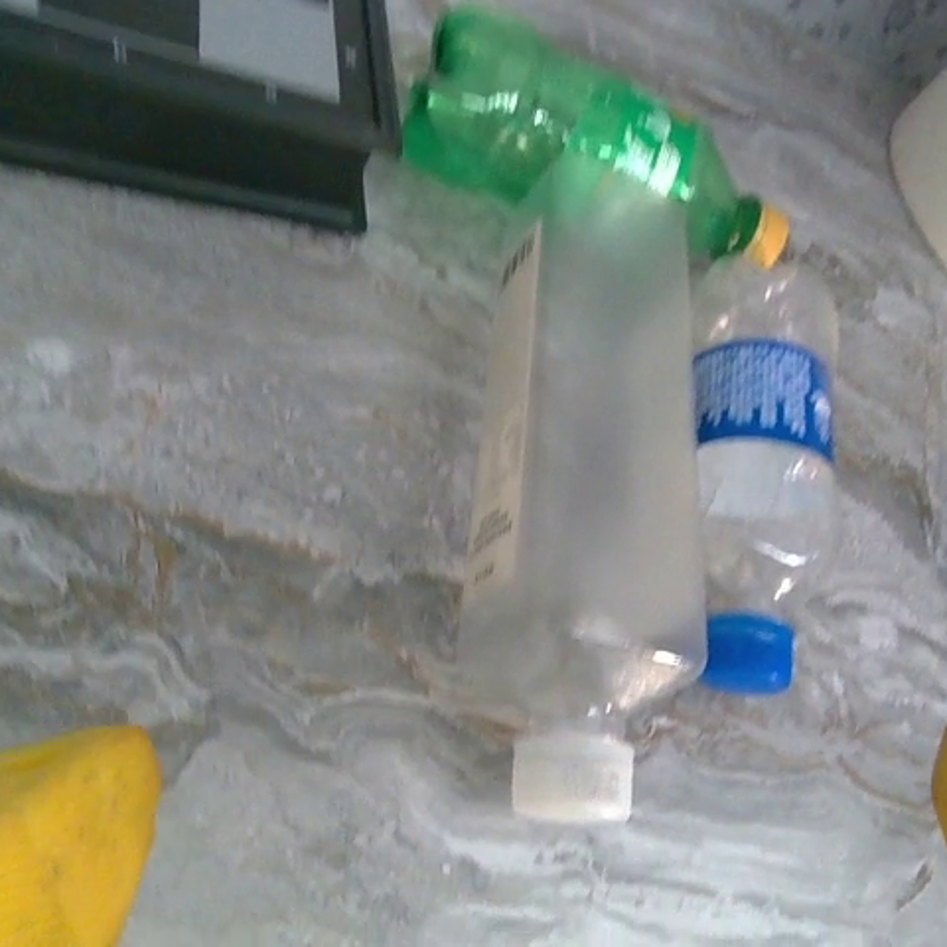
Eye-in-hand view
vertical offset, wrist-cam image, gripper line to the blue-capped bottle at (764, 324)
up: 0.1 inches
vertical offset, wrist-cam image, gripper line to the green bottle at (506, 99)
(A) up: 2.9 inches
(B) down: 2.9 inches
A
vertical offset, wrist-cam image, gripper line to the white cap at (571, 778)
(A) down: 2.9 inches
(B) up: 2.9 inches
A
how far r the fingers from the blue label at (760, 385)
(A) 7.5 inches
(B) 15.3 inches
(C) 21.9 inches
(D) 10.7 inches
A
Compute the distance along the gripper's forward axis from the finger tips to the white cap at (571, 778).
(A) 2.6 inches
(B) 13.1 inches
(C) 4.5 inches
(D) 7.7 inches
A
